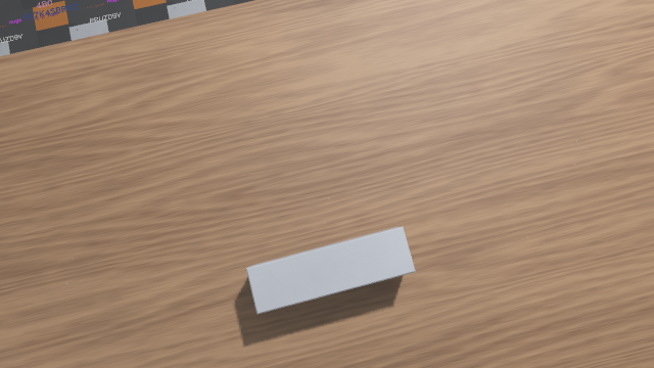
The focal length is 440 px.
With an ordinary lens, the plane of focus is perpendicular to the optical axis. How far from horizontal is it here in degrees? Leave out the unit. 6
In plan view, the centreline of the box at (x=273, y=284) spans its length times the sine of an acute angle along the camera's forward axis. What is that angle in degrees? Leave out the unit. 15
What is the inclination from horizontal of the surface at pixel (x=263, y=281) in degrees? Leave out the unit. 0
